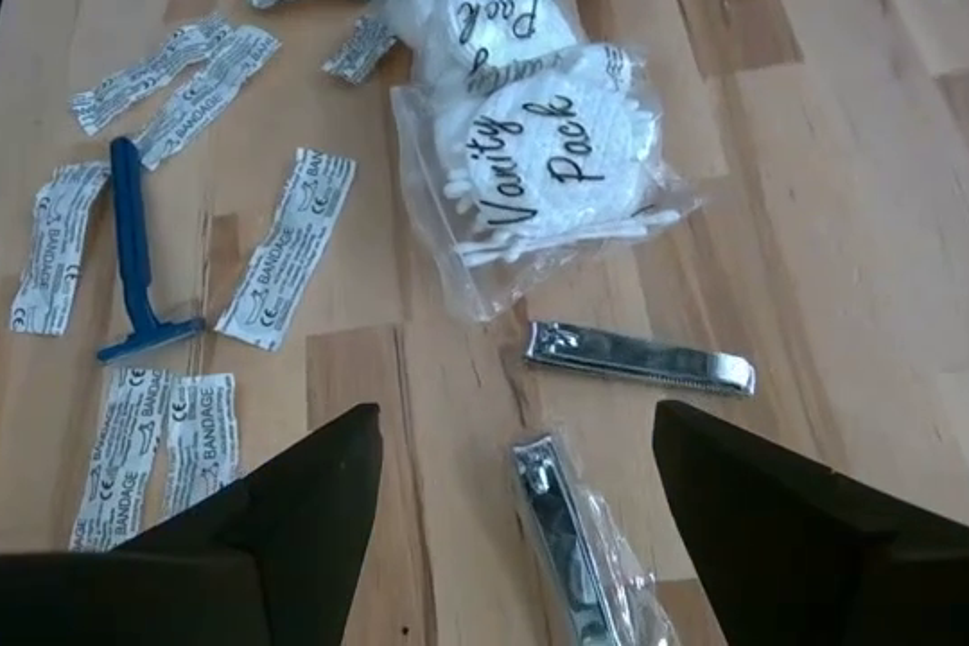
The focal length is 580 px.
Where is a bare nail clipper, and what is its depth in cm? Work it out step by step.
Position in the image: (641, 361)
Endpoints: (528, 339), (755, 378)
Apparent span = sqrt((755 - 528)^2 + (378 - 339)^2) = 230 px
Actual span ≈ 7.8 cm
Depth = focal length * actual span / apparent span = 580 * 7.8 / 230 = 19.7 cm
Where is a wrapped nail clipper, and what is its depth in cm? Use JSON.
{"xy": [569, 537], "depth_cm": 18.4}
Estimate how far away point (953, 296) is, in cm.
20.2
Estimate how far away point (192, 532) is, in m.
0.060
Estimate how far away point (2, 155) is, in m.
0.287
